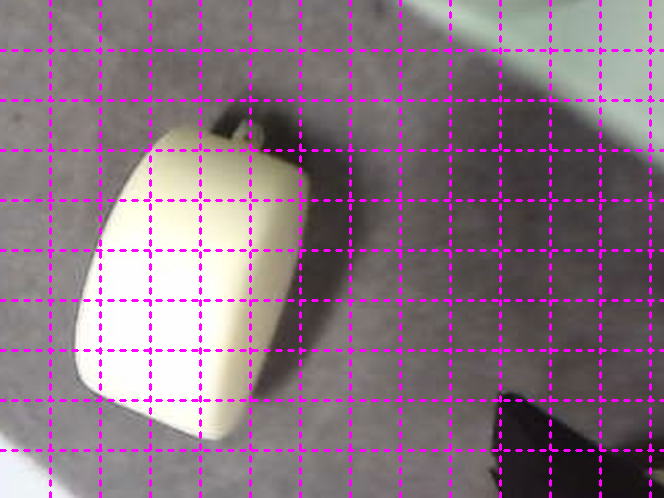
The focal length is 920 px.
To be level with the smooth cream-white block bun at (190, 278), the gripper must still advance 0.06m.
